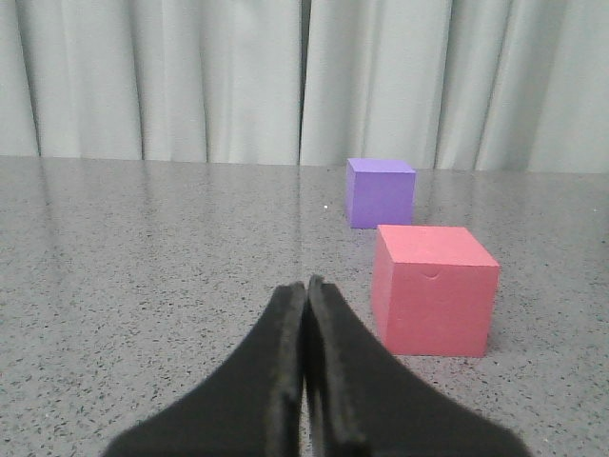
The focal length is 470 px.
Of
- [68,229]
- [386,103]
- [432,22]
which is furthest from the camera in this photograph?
[386,103]

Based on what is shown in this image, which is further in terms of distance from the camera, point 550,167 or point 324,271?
point 550,167

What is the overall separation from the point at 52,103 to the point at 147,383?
0.591 m

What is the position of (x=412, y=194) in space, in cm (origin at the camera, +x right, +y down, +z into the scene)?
(10.7, -1.3, 46.4)

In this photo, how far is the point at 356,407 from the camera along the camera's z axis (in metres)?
0.065

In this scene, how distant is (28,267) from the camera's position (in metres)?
0.370

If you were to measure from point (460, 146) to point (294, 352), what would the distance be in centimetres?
68.8

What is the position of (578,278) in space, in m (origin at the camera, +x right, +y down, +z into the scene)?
(0.221, 0.058, 0.381)

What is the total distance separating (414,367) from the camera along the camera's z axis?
26.7 cm

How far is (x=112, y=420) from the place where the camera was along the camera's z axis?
0.728 feet

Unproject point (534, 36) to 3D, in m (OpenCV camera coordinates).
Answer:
(0.328, -0.244, 0.674)

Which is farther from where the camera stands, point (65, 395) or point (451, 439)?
point (65, 395)

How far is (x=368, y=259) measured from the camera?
40.2 centimetres

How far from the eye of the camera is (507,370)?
0.872 feet

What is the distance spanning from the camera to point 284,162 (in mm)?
732

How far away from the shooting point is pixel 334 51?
2.229 feet

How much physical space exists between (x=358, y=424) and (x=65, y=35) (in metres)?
0.737

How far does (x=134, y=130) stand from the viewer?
2.321ft

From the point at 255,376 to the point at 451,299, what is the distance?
0.213 m

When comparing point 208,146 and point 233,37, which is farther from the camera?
point 208,146

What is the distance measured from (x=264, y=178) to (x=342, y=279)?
1.008ft

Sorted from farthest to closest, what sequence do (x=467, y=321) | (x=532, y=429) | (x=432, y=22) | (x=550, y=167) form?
(x=550, y=167), (x=432, y=22), (x=467, y=321), (x=532, y=429)

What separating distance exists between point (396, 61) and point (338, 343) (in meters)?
0.650
